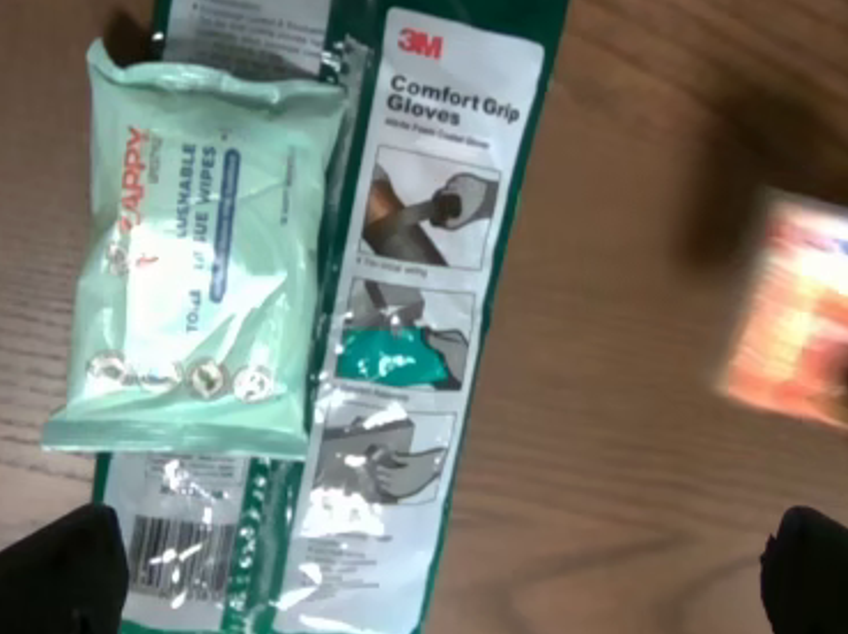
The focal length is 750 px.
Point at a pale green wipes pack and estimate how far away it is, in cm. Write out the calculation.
Position in the image: (212, 143)
Endpoints: (175, 448), (218, 71)
Apparent size = √((218 − 175)² + (448 − 71)²) = 379 px
Physical size ≈ 12.4 cm
Depth = focal length × physical size / apparent size = 750 × 12.4 / 379 = 24.5 cm
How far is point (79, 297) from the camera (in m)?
0.232
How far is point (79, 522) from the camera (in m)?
0.089
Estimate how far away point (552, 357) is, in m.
0.315
